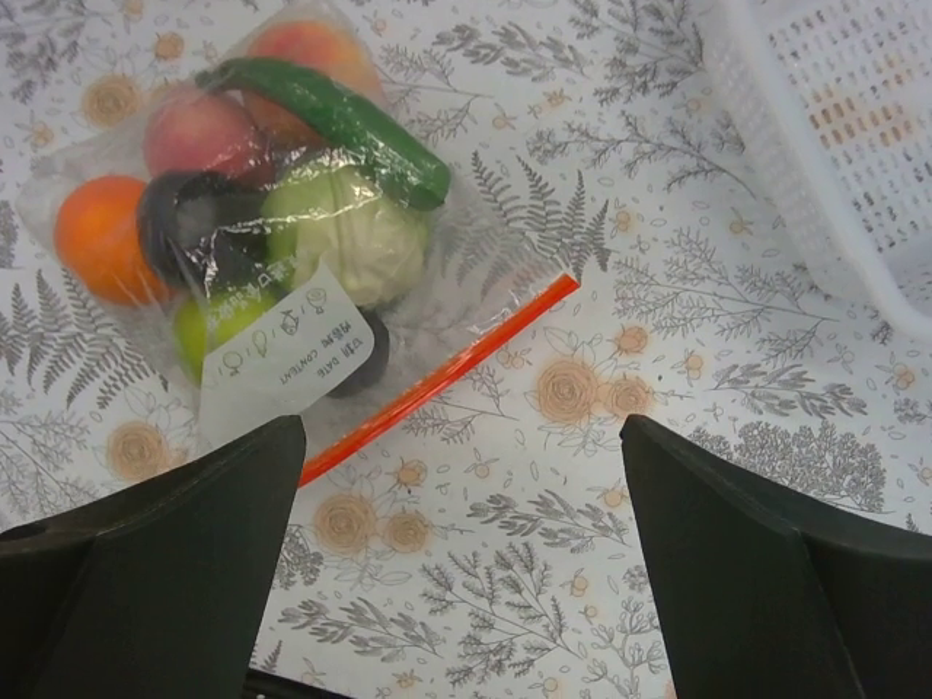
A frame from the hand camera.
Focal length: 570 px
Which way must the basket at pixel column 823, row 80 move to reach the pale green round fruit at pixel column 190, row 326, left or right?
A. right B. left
B. left
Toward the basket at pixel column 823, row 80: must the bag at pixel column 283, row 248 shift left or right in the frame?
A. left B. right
B. right
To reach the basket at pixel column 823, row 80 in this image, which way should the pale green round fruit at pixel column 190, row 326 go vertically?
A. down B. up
B. up
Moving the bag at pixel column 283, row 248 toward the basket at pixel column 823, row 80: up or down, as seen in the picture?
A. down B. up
B. up
